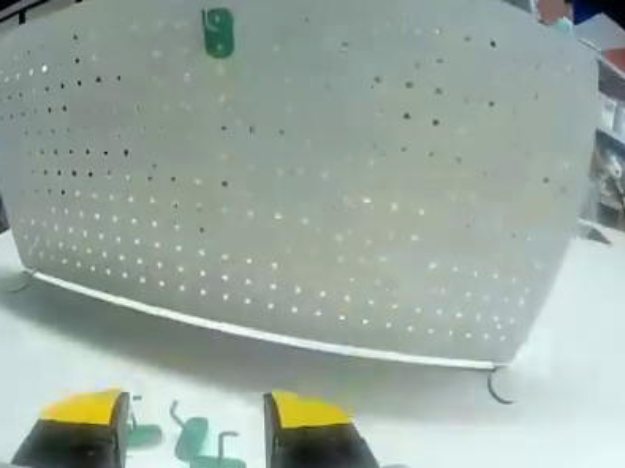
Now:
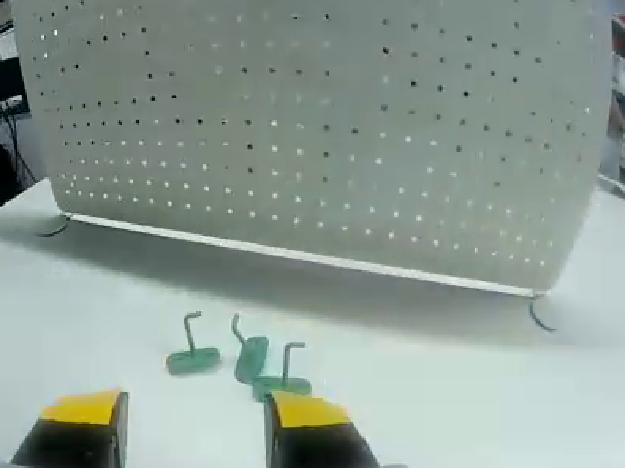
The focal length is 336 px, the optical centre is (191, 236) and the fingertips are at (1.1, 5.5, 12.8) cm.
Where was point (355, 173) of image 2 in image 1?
[307, 255]
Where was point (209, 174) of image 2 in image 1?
[167, 247]
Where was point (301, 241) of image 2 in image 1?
[251, 318]
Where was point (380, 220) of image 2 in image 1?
[332, 302]
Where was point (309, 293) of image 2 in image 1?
[255, 373]
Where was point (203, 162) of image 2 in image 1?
[159, 235]
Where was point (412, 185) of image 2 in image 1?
[365, 267]
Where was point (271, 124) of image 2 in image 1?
[225, 202]
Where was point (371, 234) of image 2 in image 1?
[322, 314]
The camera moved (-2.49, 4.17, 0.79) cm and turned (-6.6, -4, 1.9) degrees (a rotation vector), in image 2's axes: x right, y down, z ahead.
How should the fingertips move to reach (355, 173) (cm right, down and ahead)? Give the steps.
Match in image 1: (307, 255)
Lens distortion: too large to triangulate
Depth ≈ 28.5 cm
Right of the camera ≈ 15.4 cm
Down from the camera ≈ -6.0 cm
From the fingertips = (right, down, depth) − fingertips = (15.4, -6.0, 28.5) − (1.1, 5.5, 12.8) = (14.3, -11.5, 15.7) cm
If I closed now, would that point be between the fingertips? no
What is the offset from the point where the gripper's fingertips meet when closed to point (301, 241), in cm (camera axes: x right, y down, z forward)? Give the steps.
Match in image 1: (251, 318)
Lens distortion: too large to triangulate
Depth ≈ 35.3 cm
Right of the camera ≈ 12.0 cm
Down from the camera ≈ 0.5 cm
From the fingertips = (right, down, depth) − fingertips = (12.0, 0.5, 35.3) − (1.1, 5.5, 12.8) = (10.9, -5.0, 22.5) cm
If I closed now, would that point be between the fingertips? no
